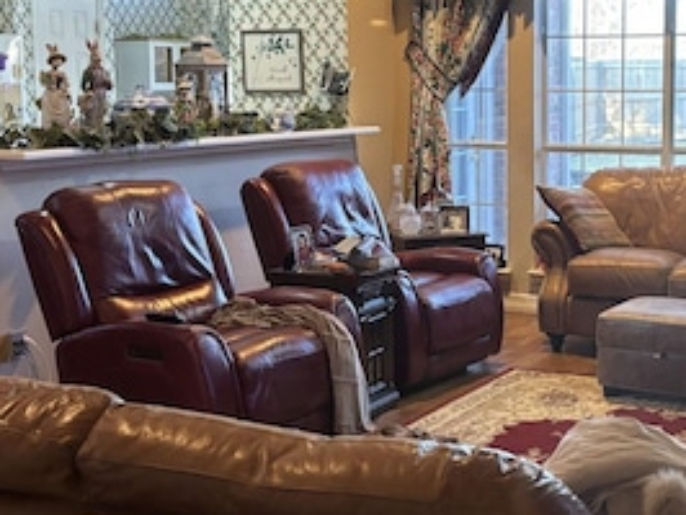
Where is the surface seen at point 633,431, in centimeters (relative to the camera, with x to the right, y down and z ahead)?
(49, 30, 195)

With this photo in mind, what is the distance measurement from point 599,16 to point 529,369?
2367 mm

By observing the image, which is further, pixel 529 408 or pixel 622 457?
pixel 529 408

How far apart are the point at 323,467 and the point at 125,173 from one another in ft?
13.1

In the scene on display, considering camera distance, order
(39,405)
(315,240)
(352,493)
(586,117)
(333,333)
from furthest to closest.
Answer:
1. (586,117)
2. (315,240)
3. (333,333)
4. (39,405)
5. (352,493)

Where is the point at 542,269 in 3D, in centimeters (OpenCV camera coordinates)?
(112, 7, 645)

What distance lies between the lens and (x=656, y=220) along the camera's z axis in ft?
20.4

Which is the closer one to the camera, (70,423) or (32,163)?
(70,423)

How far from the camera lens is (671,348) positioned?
16.2ft

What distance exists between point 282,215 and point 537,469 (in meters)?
3.86

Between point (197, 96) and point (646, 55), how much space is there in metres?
2.66

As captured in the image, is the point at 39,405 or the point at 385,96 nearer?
the point at 39,405

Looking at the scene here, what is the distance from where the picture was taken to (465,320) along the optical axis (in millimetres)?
5501

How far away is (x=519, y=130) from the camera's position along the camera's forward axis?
7.18 metres

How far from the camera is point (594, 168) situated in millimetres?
7016

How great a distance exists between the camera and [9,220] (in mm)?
4979

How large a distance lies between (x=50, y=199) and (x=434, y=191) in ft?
10.3

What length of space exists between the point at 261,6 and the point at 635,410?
368 cm

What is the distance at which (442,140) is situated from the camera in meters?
7.25

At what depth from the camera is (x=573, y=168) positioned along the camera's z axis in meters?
7.09

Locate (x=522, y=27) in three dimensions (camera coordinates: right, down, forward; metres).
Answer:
(1.09, -1.42, 7.02)

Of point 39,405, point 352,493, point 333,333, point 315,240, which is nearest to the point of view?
point 352,493

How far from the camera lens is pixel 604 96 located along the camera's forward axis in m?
6.91
